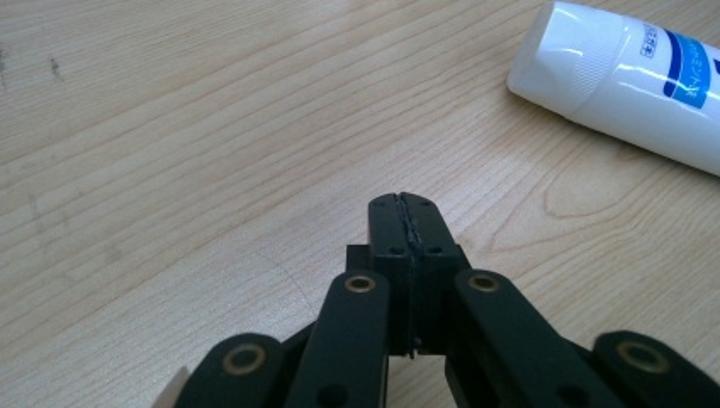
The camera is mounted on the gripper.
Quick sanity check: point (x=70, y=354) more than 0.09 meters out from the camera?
yes
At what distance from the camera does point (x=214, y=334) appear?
0.121 meters
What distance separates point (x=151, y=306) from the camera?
0.124 meters
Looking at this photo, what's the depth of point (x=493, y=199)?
0.142 meters
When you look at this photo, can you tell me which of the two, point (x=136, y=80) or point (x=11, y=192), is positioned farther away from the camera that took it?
point (x=136, y=80)
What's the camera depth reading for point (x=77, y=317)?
0.123 meters
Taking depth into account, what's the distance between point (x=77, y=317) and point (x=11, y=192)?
0.061 meters
